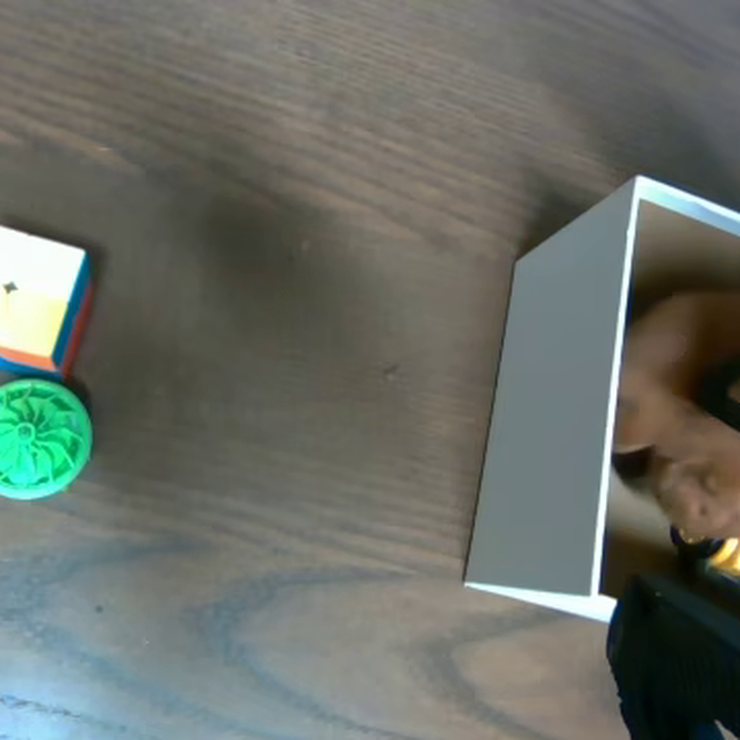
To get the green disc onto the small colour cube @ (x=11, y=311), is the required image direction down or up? Up.
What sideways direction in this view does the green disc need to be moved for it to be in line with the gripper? Right.
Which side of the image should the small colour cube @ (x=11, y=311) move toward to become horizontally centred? Right.
